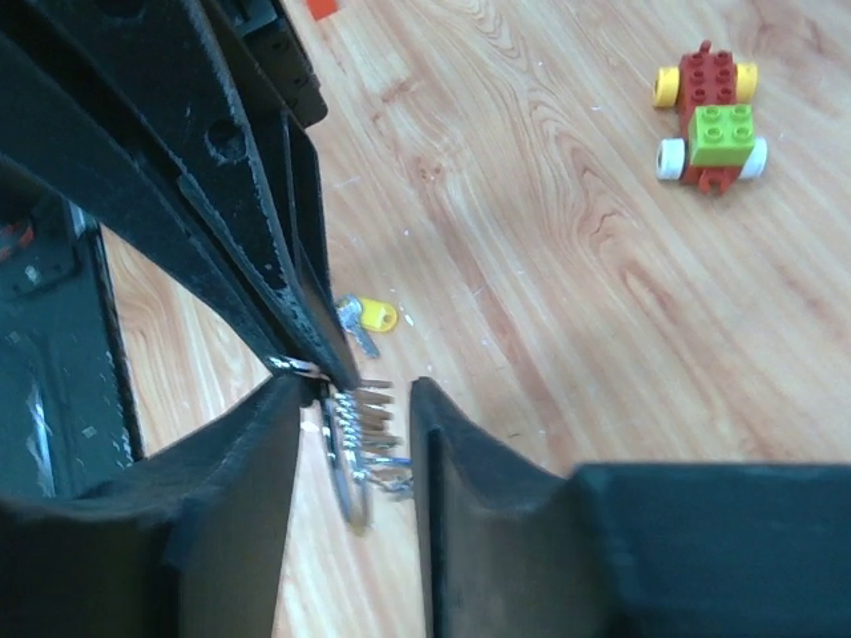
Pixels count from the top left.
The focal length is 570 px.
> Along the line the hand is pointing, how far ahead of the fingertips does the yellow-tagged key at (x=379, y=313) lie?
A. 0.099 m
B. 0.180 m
B. 0.180 m
